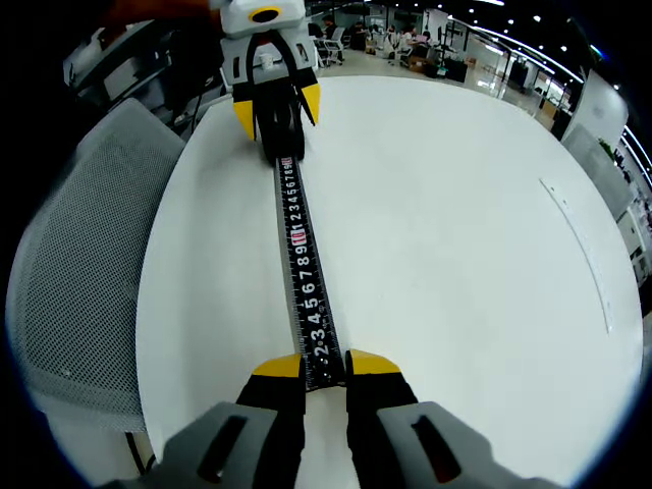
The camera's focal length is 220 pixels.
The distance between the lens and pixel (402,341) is 13.1 centimeters.
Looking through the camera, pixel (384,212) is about 18.5 centimeters away.
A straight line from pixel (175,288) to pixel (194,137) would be 30.9 centimeters long.
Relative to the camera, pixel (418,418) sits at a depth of 5.0 centimeters.
